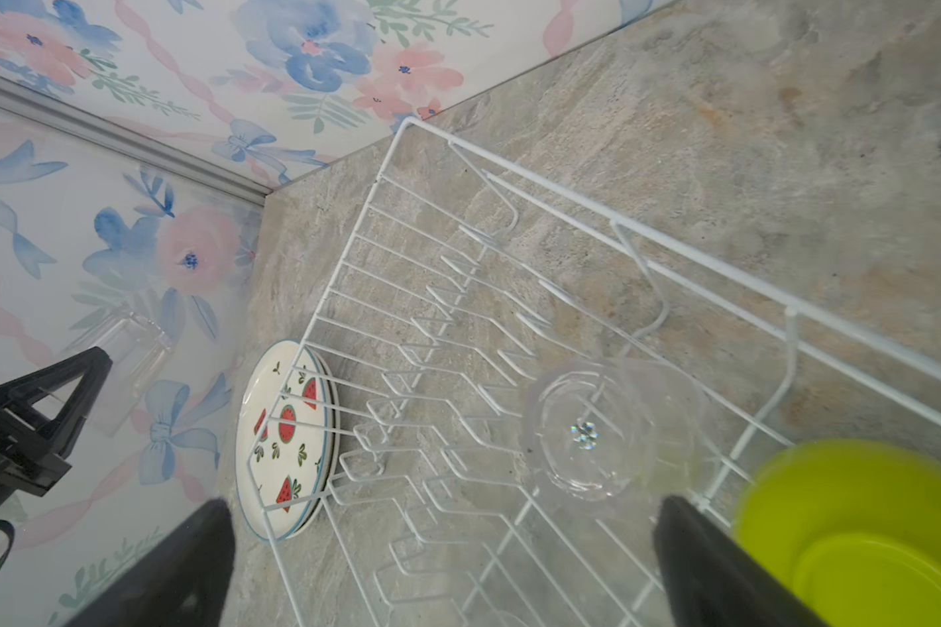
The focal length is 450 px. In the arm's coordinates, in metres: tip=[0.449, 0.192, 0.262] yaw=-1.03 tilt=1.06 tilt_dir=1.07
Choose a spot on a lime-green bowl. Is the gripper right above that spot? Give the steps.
Lime-green bowl: pixel (892, 544)
Spot straight below the gripper: (710, 484)
Error right in the image ≈ 0.072 m
Error up in the image ≈ -0.014 m
Image right, in the arm's axes = (cos(yaw), sin(yaw)) = (cos(-1.03), sin(-1.03)) = (0.515, -0.857)
Image up, in the arm's axes = (-sin(yaw), cos(yaw)) = (0.857, 0.515)
Move = error right * image right + error up * image up = 0.072 * (0.515, -0.857) + (-0.014) * (0.857, 0.515) = (0.025, -0.069) m
Goal = tip + move = (0.449, 0.192) + (0.025, -0.069) = (0.474, 0.123) m
Length of the move = sqrt(0.025^2 + (-0.069)^2) = 0.073 m
Lined up (within 0.02 m)? 0.073 >= 0.02, so no
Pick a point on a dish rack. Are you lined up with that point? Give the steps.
Dish rack: pixel (494, 287)
Spot straight below the gripper: (710, 484)
Error right in the image ≈ -0.140 m
Error up in the image ≈ 0.147 m
Image right, in the arm's axes = (cos(yaw), sin(yaw)) = (cos(-1.03), sin(-1.03)) = (0.515, -0.857)
Image up, in the arm's axes = (-sin(yaw), cos(yaw)) = (0.857, 0.515)
Move = error right * image right + error up * image up = -0.140 * (0.515, -0.857) + 0.147 * (0.857, 0.515) = (0.054, 0.196) m
Goal = tip + move = (0.449, 0.192) + (0.054, 0.196) = (0.503, 0.388) m
Length of the move = sqrt(0.054^2 + 0.196^2) = 0.203 m
Lined up (within 0.02 m)? 0.203 >= 0.02, so no
